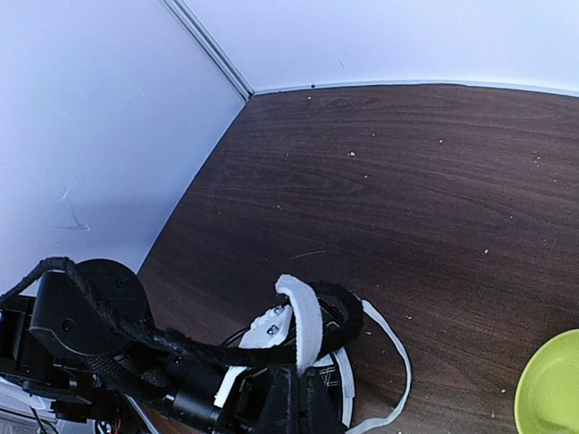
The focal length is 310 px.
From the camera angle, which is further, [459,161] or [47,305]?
[459,161]

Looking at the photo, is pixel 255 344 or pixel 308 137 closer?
pixel 255 344

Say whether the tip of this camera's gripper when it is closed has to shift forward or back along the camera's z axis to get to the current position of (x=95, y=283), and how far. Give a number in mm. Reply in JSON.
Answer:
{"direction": "forward", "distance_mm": 45}

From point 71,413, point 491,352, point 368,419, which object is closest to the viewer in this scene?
point 491,352

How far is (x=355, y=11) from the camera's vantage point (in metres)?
0.432

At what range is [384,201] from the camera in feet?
1.295

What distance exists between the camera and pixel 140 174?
0.614 m

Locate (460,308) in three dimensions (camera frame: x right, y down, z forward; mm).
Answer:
(174, 98, 278)

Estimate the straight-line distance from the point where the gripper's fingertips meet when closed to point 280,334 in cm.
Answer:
7.6

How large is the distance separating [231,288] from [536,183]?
44.4 centimetres

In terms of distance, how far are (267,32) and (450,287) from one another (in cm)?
58.2

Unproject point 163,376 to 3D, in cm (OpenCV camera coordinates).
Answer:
(-8.6, 10.6, 17.0)

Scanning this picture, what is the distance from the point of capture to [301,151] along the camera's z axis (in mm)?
529

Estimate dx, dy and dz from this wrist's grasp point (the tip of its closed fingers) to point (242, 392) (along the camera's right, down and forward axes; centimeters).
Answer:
(-3.5, 6.0, 8.2)

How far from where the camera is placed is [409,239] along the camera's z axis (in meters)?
0.350

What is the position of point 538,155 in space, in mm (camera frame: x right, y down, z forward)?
(319, -77, 307)

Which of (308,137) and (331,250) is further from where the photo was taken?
(308,137)

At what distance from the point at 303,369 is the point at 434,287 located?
0.266m

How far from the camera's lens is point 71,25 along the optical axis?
41.3 centimetres

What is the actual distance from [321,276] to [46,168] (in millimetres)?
537

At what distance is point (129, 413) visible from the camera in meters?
0.387

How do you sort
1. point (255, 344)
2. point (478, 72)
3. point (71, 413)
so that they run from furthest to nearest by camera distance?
point (478, 72)
point (71, 413)
point (255, 344)

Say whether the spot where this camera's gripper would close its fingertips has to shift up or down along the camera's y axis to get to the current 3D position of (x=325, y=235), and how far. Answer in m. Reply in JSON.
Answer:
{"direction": "up", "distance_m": 0.027}

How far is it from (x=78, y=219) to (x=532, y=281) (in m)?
0.739

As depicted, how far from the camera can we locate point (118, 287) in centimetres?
14.1

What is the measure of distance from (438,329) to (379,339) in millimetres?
65

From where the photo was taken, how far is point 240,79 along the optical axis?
74.7cm
